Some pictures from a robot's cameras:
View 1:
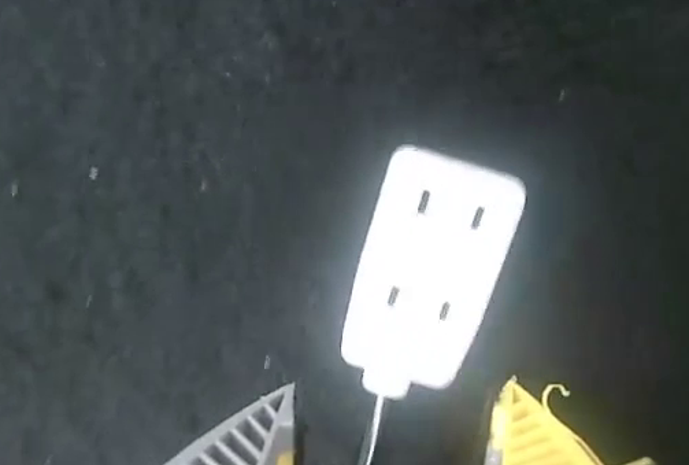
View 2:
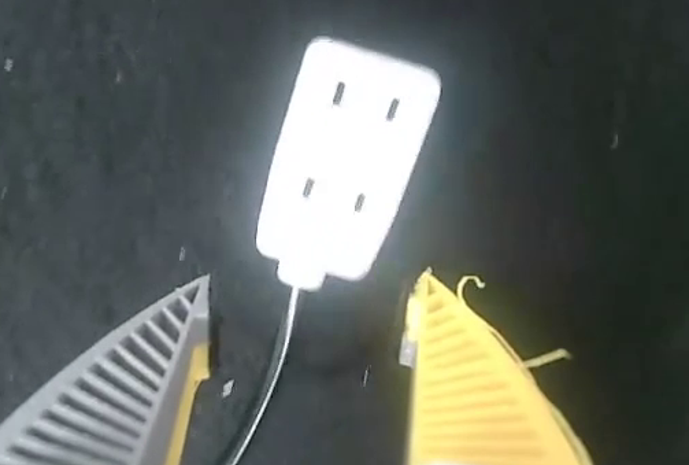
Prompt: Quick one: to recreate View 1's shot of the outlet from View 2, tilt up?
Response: yes

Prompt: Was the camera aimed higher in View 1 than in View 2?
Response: yes

